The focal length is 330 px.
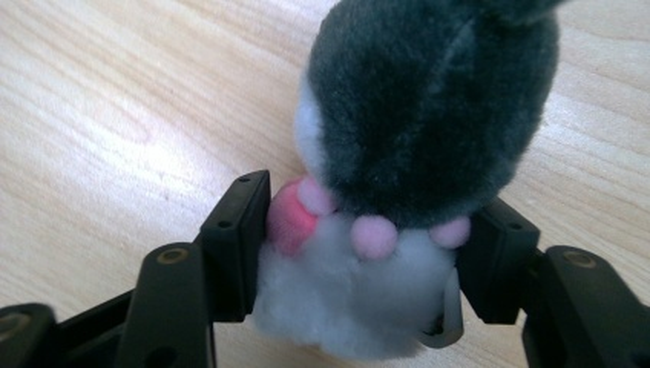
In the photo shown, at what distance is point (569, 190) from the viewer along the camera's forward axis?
0.389 ft

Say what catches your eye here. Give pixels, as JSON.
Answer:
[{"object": "grey-and-white plush toy", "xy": [414, 154]}]

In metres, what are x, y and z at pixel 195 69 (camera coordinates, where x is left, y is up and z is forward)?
(0.046, 0.040, 0.117)

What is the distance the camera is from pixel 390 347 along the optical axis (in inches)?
3.30

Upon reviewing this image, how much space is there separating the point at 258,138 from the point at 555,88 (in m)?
0.106

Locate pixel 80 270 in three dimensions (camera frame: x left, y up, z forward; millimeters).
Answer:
(92, -33, 125)

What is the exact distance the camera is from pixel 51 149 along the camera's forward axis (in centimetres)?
12.1

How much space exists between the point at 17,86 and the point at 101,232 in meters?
0.060

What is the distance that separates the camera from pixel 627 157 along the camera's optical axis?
11.7cm

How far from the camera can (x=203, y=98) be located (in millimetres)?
118

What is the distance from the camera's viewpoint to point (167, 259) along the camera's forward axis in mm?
67

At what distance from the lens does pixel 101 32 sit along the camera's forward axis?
0.383 feet

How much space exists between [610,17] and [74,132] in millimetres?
192

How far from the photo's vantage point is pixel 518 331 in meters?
0.124

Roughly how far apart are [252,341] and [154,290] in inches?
3.13

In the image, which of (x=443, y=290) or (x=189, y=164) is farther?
(x=189, y=164)
